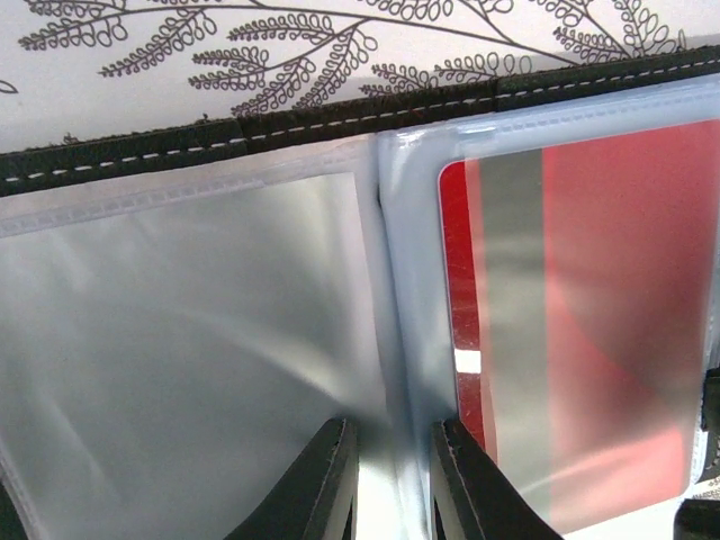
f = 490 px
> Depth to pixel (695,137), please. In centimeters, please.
around 8.3 centimeters
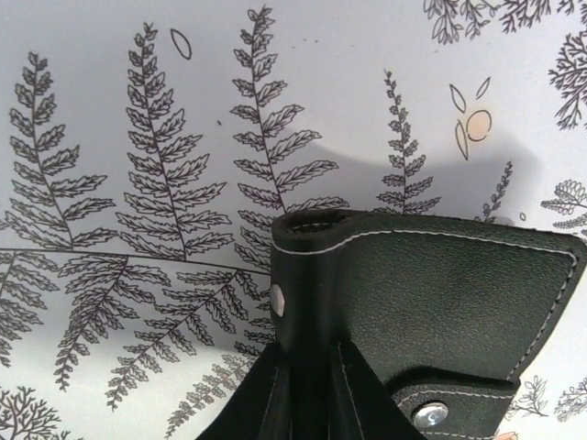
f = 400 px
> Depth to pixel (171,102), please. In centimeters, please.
around 7.1 centimeters
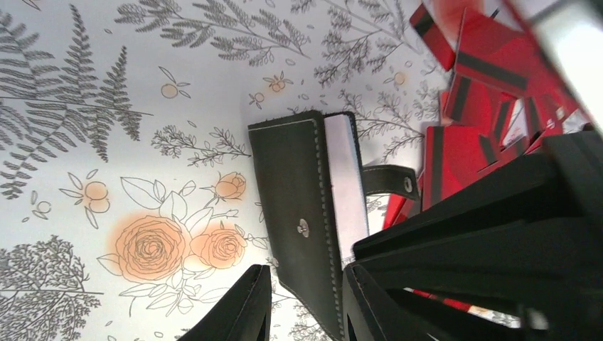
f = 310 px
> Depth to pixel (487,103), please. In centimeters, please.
around 26.0 centimeters
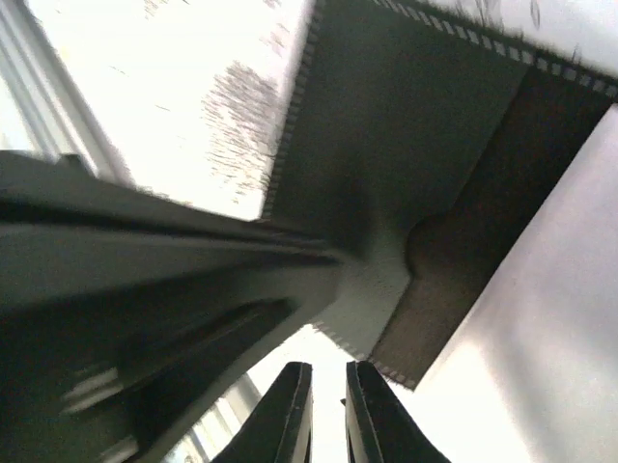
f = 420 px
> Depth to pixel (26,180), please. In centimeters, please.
around 8.0 centimeters
